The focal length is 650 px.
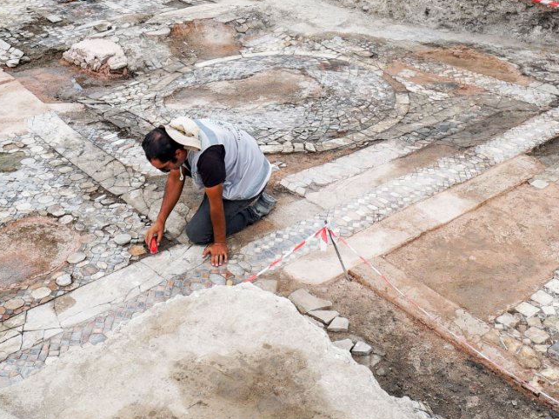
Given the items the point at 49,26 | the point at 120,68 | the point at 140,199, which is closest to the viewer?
the point at 140,199

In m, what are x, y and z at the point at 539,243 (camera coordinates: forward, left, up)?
(4.28, -1.72, -0.23)

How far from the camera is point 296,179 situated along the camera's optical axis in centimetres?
509

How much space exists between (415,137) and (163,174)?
7.12ft

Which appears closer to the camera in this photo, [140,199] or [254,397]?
[254,397]

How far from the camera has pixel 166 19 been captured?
337 inches

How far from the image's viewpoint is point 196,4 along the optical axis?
922 centimetres

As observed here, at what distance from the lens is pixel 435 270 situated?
4100 mm

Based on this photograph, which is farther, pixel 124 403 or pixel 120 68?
pixel 120 68

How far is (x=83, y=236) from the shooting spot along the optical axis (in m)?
4.57

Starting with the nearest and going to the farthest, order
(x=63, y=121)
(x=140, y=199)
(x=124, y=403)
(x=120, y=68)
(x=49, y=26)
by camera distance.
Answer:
(x=124, y=403) → (x=140, y=199) → (x=63, y=121) → (x=120, y=68) → (x=49, y=26)

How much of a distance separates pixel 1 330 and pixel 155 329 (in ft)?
3.30

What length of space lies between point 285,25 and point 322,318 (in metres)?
5.48

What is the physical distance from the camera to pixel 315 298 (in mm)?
3893

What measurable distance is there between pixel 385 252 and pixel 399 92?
2749 millimetres

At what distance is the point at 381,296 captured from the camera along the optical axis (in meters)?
3.92

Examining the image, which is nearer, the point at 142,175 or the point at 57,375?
the point at 57,375

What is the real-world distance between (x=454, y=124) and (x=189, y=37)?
12.6 ft

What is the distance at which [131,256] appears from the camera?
14.2ft

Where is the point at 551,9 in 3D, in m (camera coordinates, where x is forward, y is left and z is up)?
(7.37, -3.21, 2.35)

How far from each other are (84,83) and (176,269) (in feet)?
12.0

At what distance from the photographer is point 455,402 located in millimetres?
3280

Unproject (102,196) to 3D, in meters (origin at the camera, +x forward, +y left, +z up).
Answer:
(4.97, 1.31, 0.10)
